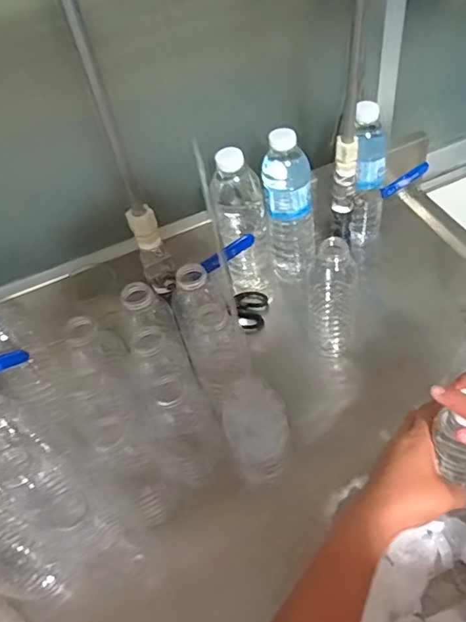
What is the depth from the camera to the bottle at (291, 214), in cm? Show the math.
Edge pixels: (279, 127), (301, 281)
Actual span across the view: about 20.2 cm
Apparent span = sqrt((301 - 279)^2 + (281 - 127)^2) = 156 px
Focal length: about 510 px
Depth = focal length * actual span / apparent span = 510 * 20.2 / 156 = 66.0 cm
